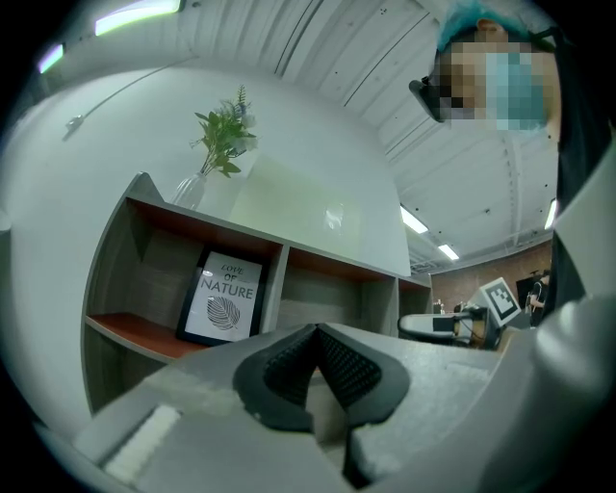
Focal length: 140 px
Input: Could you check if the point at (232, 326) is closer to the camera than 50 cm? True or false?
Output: true
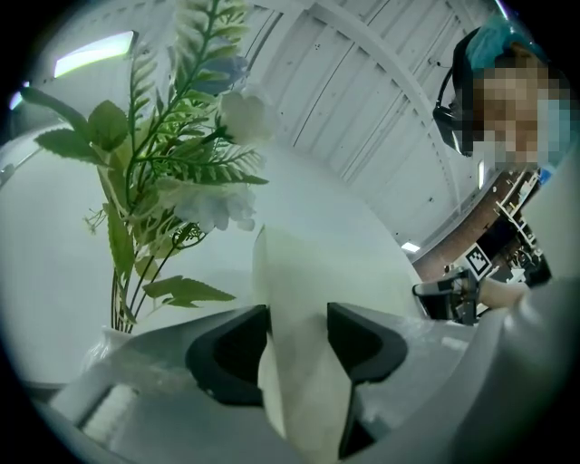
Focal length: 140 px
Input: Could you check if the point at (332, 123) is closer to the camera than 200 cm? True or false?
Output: true
